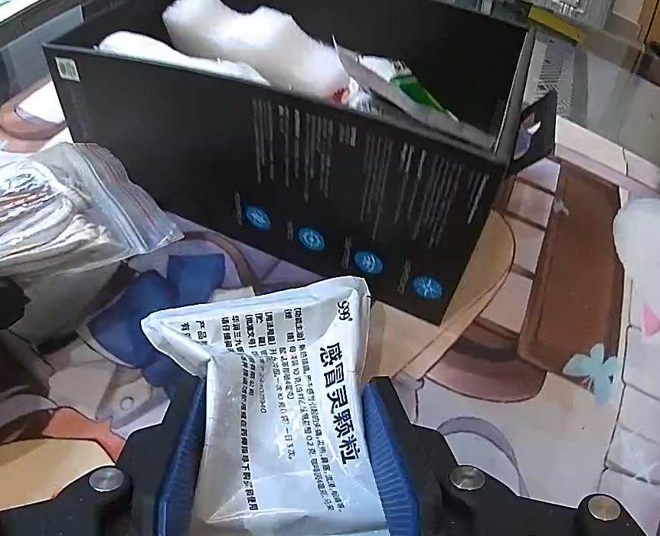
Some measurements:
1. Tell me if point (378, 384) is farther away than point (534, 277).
No.
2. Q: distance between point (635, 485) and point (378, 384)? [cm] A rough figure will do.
11 centimeters.
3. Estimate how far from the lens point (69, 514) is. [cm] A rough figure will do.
6 centimeters.
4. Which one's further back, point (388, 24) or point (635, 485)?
Point (388, 24).
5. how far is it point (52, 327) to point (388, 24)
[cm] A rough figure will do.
20 centimeters.
